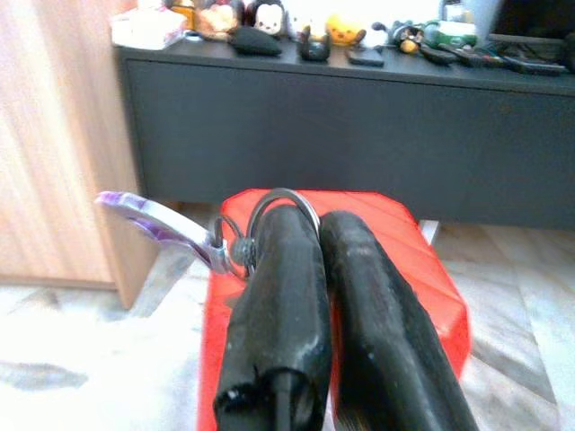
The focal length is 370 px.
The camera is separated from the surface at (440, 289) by 39.4 cm.
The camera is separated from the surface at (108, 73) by 71.2 cm.
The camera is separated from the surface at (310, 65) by 73.7 cm.
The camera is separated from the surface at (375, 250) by 7.2 cm.
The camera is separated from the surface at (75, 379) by 73.5 cm.
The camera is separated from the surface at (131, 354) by 78.9 cm.
